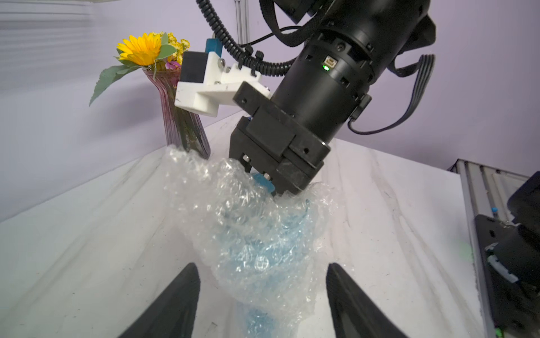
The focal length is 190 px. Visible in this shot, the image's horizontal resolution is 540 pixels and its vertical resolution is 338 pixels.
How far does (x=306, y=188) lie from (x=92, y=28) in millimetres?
546

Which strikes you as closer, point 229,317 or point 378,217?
point 229,317

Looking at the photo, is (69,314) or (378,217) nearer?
(69,314)

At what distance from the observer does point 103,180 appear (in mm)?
447

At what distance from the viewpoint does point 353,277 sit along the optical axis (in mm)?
276

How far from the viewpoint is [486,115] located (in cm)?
45.1

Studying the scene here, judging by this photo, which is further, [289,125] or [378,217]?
[378,217]

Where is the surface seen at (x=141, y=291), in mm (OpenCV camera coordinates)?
(-173, 162, 262)

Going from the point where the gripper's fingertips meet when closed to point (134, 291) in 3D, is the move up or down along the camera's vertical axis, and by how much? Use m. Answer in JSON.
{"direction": "down", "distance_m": 0.112}

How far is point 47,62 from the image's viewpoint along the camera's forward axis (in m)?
0.356

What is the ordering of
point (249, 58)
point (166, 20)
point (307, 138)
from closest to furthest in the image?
point (307, 138) → point (249, 58) → point (166, 20)

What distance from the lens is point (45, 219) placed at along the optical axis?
1.179 feet

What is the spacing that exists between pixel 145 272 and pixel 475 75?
29.76 inches

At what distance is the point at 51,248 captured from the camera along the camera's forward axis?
31.2 cm

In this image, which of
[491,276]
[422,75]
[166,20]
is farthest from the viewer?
[166,20]

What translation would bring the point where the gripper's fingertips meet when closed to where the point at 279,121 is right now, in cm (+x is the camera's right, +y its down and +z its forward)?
(0.7, -7.6, 1.7)

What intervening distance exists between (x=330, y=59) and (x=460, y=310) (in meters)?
0.340

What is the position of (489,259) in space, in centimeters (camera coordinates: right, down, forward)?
(33.8, 13.2, 28.6)

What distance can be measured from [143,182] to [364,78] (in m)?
0.482

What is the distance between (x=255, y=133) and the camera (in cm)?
11.7

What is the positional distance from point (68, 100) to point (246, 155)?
0.486m

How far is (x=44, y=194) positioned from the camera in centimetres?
40.6

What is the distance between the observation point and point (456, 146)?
0.505m

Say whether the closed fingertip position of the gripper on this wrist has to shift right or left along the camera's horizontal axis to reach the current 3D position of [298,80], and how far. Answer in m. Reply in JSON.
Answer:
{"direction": "right", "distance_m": 0.021}

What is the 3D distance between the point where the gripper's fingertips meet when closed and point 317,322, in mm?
202

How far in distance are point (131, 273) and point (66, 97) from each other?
37.0 centimetres

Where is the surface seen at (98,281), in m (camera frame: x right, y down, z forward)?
(-0.242, 0.155, 0.272)
